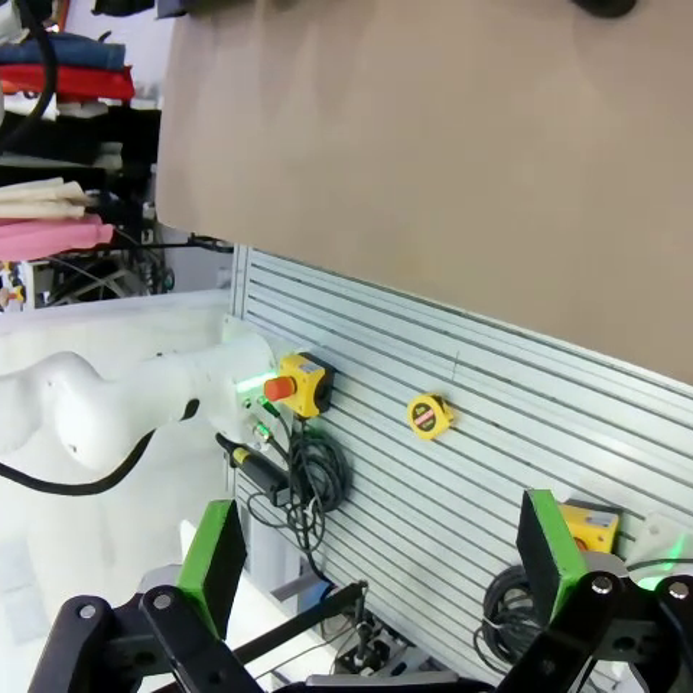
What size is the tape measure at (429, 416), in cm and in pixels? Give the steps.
Actual span ≈ 5.6 cm
Endpoints: (417, 397), (440, 432)
Apparent span = sqrt((440 - 417)^2 + (432 - 397)^2) = 42 px
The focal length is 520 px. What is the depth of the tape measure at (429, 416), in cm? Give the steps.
Depth = focal length * actual span / apparent span = 520 * 5.6 / 42 = 69.3 cm
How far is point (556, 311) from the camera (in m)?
0.423
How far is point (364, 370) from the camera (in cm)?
78.6
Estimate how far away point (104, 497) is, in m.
1.848
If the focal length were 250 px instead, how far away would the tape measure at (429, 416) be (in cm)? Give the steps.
Depth = focal length * actual span / apparent span = 250 * 5.6 / 42 = 33.3 cm
